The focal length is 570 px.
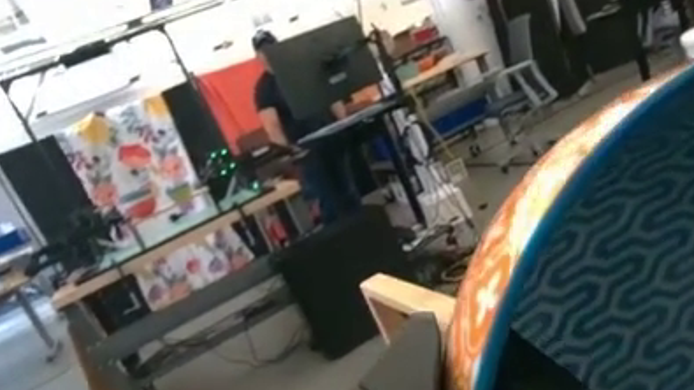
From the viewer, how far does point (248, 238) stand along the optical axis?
3.328m

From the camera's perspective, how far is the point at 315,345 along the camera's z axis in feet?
9.609

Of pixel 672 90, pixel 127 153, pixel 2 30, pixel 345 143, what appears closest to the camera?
pixel 672 90

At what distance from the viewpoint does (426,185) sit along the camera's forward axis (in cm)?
365.6

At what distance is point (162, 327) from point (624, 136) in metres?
3.120

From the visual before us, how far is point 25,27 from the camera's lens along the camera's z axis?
14.105ft

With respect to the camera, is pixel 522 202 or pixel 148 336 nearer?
pixel 522 202

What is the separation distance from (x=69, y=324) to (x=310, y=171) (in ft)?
4.716

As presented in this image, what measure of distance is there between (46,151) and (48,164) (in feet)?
0.303

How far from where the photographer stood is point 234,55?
4687 mm

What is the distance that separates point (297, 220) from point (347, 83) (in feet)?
2.807

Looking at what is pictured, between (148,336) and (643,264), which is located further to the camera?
(148,336)

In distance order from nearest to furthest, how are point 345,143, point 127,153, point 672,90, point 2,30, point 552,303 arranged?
point 672,90
point 552,303
point 345,143
point 2,30
point 127,153

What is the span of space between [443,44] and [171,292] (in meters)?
3.253

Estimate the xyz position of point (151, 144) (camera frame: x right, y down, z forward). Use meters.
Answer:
(-1.626, -0.410, 5.014)

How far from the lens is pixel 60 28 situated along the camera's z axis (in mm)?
4353

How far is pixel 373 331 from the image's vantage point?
2.853 metres

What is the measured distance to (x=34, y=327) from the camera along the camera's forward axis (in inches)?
199.00

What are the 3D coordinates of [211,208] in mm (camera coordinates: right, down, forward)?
(-719, 78, 3154)

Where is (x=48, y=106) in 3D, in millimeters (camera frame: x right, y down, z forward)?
(-1805, -530, 3689)

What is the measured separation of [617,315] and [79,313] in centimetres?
313.4

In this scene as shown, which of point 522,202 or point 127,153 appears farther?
point 127,153

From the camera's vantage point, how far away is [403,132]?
140.97 inches
